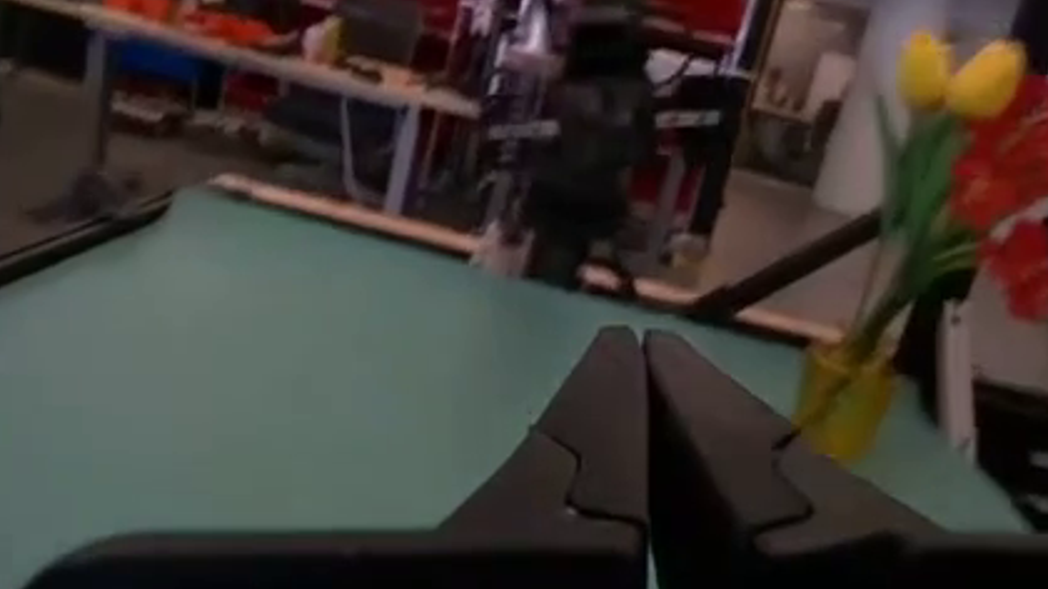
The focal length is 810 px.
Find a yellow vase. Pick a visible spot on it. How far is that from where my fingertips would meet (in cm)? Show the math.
Where the fingertips would meet: pixel (651, 373), depth ≈ 11.0 cm
Yellow vase: pixel (847, 385), depth ≈ 61.8 cm
Ahead = object depth − fingertip depth = 61.8 − 11.0 = 50.8 cm
Right of the fingertips ≈ 19.7 cm
Down from the fingertips ≈ 9.8 cm
Total distance = √(ahead² + right² + down²) = √(50.8² + 19.7² + 9.8²) = 55.4 cm
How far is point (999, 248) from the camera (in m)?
0.441
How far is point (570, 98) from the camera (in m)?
0.569
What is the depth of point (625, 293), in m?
0.835
